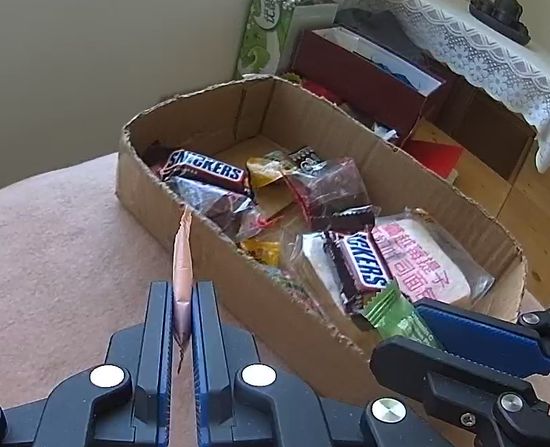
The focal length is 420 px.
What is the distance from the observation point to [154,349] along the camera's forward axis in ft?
0.289

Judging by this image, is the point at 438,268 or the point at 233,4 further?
the point at 233,4

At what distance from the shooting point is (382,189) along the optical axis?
13.09 inches

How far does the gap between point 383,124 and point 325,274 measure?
689 millimetres

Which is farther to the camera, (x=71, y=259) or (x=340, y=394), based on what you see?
(x=71, y=259)

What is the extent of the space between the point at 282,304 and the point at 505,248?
7.62 inches

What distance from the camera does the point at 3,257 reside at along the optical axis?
0.724ft

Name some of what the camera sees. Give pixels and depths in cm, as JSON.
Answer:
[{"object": "thin orange-pink sachet", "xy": [183, 257], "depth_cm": 12.3}, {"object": "green packet", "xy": [396, 315], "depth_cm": 13.9}, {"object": "box", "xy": [135, 190], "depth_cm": 24.3}]

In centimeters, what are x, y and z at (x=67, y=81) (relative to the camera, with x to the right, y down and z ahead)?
(-35.8, -25.0, 63.9)

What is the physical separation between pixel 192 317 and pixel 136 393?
0.033 meters

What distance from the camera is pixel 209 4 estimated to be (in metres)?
0.774

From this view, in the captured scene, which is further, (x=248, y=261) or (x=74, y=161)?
(x=74, y=161)

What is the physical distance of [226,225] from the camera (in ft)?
0.782

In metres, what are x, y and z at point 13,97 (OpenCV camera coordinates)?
(-0.425, -0.207, 0.568)

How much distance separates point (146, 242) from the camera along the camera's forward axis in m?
0.264

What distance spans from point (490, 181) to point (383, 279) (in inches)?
38.85

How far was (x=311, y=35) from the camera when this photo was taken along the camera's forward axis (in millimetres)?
844

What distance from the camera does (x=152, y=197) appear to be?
22.9cm
